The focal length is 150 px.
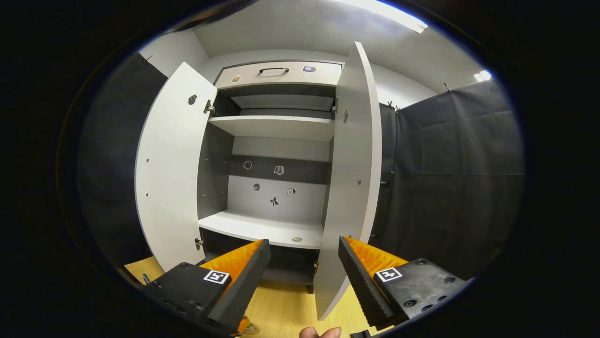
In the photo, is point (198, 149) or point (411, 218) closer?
point (198, 149)

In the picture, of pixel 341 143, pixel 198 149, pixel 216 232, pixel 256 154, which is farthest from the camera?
pixel 256 154

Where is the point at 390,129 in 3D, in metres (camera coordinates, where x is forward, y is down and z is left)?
(1.058, -0.409, -0.752)

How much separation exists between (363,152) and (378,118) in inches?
2.45

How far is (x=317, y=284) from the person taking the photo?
0.34 m

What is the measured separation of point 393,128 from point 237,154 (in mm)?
1213

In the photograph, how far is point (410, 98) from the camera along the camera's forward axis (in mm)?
1135

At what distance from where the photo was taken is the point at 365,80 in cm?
18.5

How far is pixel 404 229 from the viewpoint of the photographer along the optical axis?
818mm

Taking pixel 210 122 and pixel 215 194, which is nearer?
pixel 210 122

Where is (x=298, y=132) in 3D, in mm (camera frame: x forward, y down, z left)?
(599, -187, 10)

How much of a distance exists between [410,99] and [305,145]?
57.99 inches

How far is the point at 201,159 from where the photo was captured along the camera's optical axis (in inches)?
18.59

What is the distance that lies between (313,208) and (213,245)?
0.52 metres

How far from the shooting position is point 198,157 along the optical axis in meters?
0.45

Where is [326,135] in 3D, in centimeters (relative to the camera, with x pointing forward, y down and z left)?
(60.5, -17.5, -10.7)

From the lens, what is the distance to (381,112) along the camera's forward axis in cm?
107.2

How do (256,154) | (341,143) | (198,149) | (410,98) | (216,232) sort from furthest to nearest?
(410,98), (256,154), (216,232), (198,149), (341,143)

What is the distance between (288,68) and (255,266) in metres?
0.63

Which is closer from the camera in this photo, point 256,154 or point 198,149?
point 198,149

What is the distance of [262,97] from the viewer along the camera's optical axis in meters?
0.57

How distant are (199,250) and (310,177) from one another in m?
0.62

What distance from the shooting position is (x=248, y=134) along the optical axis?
2.279 feet
